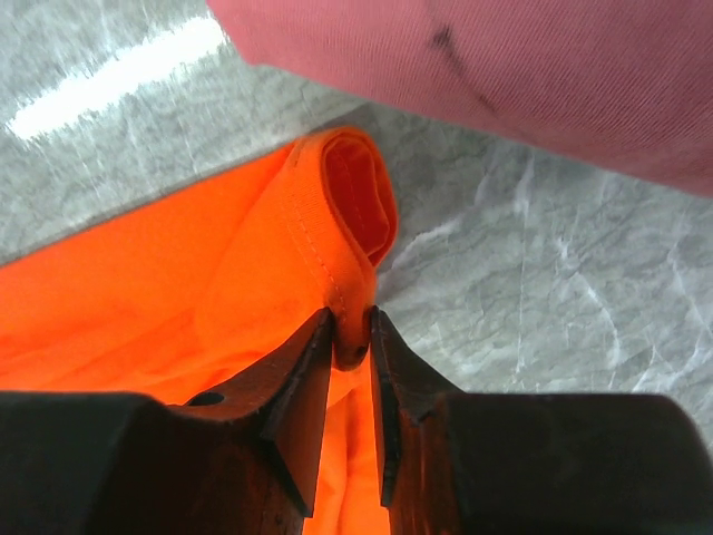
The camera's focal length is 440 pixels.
Prompt: Pixel (x=285, y=463) or pixel (x=560, y=326), farther from camera?
Response: Pixel (x=560, y=326).

Prompt: Pixel (x=660, y=66) or pixel (x=370, y=427), farther from camera?
Response: Pixel (x=370, y=427).

Prompt: Pixel (x=623, y=165) or pixel (x=560, y=358), farther from camera?
Response: Pixel (x=560, y=358).

